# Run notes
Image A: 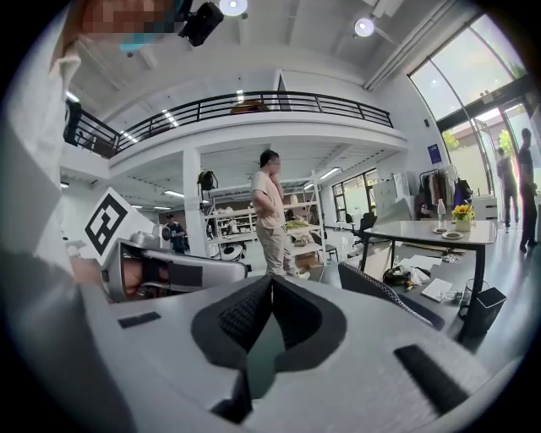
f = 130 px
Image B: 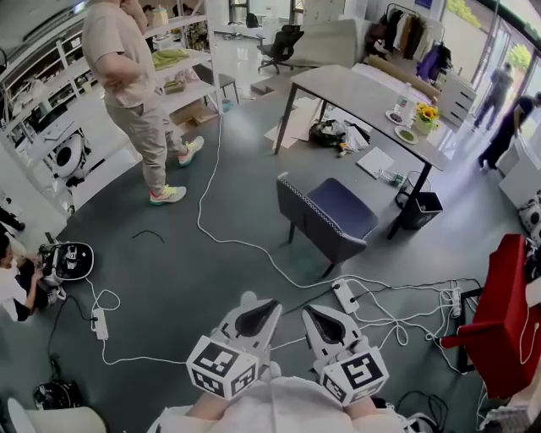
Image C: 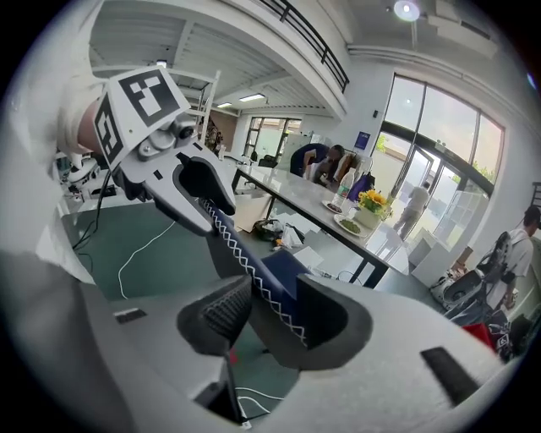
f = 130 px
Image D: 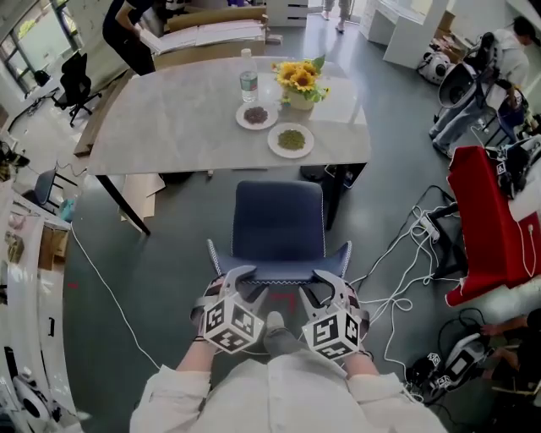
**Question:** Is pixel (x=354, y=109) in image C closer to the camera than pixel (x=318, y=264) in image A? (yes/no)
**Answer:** No

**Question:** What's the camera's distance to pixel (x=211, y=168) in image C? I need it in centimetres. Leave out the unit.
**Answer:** 16

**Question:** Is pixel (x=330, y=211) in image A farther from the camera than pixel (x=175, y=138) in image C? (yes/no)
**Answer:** Yes

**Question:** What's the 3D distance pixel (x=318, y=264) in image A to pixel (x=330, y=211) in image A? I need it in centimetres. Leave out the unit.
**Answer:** 544

